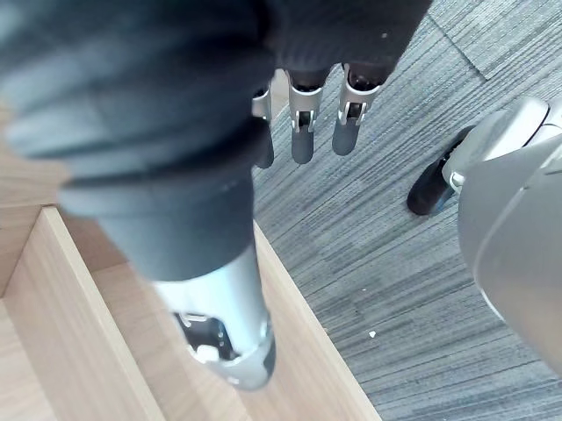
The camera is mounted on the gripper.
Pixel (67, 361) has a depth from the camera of 44.7 centimetres.
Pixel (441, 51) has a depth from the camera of 49.9 centimetres.
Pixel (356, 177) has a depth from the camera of 61.5 centimetres.
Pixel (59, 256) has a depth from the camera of 39.9 centimetres.
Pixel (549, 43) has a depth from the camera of 42.2 centimetres.
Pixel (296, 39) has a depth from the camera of 6.1 centimetres.
